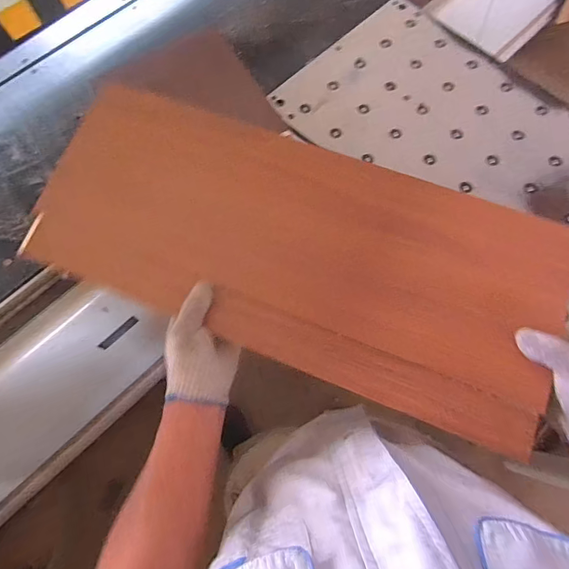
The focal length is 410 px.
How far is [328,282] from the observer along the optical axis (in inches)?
19.11

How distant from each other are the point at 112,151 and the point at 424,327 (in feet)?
1.47

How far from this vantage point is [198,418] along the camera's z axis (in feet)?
1.52

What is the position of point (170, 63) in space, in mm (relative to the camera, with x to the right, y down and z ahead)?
(-210, -408, 704)

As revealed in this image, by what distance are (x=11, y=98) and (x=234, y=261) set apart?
0.60 metres

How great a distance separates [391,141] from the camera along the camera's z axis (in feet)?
2.30

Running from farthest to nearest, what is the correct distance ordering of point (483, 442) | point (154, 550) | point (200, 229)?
point (200, 229), point (483, 442), point (154, 550)

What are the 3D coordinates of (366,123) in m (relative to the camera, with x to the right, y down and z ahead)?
(0.148, -0.295, 0.710)

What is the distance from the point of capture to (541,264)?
0.46m

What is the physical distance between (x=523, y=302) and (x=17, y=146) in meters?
0.82

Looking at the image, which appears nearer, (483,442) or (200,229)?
(483,442)

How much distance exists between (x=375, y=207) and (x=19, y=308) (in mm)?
569

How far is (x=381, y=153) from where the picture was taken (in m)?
0.69

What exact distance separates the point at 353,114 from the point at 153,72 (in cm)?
36.9

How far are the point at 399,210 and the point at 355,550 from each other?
342 mm

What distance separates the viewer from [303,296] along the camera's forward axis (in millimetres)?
485

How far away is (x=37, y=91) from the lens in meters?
0.73

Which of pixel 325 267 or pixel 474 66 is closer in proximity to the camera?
pixel 325 267

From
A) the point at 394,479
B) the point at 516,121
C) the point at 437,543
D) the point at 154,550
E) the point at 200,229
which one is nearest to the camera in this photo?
the point at 437,543

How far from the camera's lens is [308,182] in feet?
1.67

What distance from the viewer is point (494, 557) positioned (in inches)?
10.21

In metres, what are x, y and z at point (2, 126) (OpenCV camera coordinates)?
(-0.516, -0.292, 0.711)
